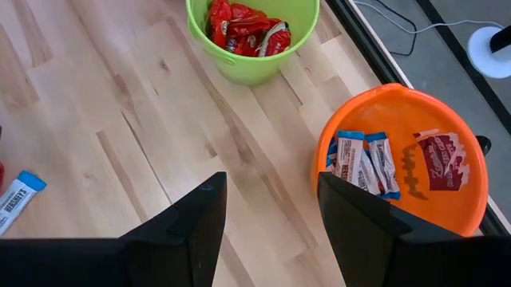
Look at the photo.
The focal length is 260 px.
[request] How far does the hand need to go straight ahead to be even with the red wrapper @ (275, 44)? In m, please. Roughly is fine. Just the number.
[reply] 0.29
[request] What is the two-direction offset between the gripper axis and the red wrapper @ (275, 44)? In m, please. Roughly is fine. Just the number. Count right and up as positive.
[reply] 0.02, 0.06
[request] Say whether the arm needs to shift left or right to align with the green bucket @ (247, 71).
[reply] left
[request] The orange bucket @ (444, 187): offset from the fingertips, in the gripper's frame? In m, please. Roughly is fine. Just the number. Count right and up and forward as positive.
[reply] 0.20, -0.09, 0.15
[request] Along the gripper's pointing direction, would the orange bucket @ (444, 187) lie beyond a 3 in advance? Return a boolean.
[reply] true
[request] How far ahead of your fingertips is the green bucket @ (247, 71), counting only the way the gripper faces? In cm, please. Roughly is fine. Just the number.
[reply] 22
